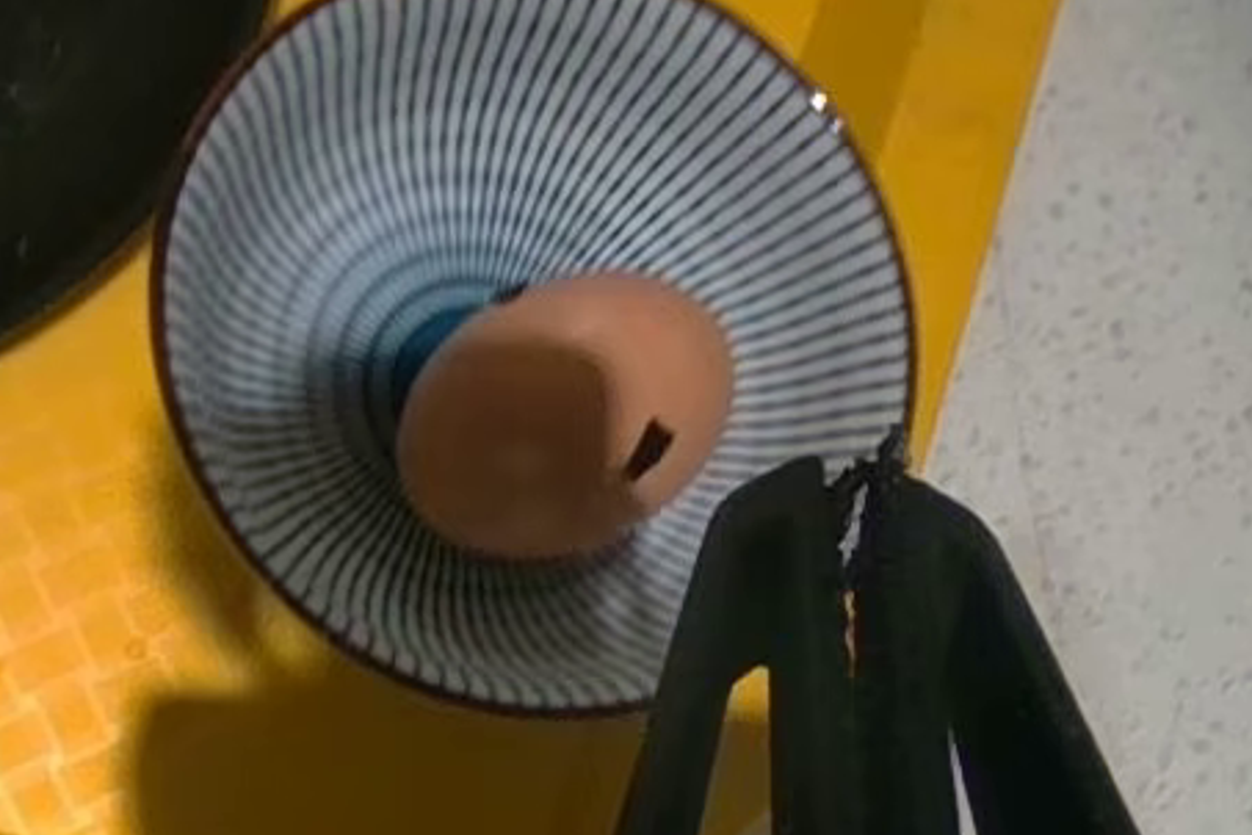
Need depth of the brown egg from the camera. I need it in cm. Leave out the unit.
28
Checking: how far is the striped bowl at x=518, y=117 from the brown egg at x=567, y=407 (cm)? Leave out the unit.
5
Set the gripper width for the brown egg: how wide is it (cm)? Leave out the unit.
6
